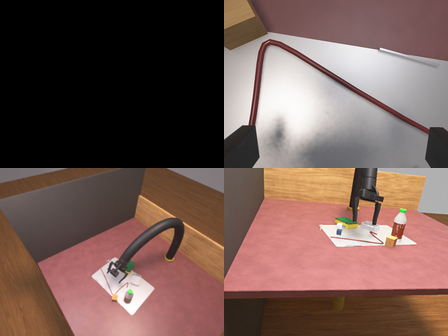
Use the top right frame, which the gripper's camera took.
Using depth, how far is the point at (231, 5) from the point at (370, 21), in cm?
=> 13.6 centimetres
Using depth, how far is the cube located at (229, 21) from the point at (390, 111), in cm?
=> 17.0 centimetres
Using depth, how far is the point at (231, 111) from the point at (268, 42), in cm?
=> 7.7 centimetres
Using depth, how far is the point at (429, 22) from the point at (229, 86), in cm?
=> 23.5 centimetres
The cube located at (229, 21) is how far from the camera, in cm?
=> 14.3 centimetres
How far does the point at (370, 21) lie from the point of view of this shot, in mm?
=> 202 millimetres
